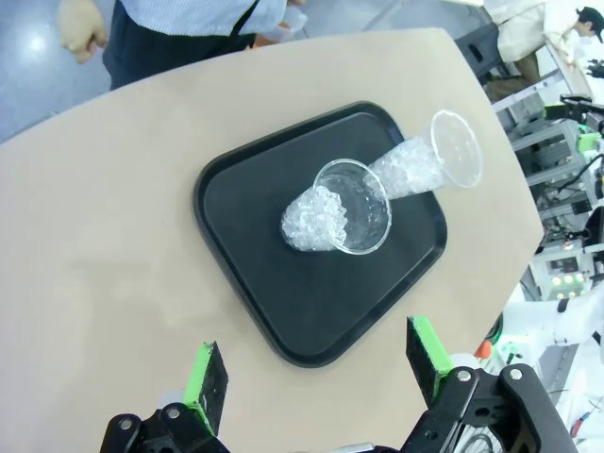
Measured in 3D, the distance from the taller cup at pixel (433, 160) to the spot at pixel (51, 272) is 427 mm.
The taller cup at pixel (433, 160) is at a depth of 358 mm.
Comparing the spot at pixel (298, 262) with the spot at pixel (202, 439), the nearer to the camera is the spot at pixel (202, 439).
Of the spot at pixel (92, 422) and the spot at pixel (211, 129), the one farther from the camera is the spot at pixel (211, 129).
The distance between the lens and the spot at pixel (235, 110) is 396 mm.
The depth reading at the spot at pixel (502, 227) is 670 mm.
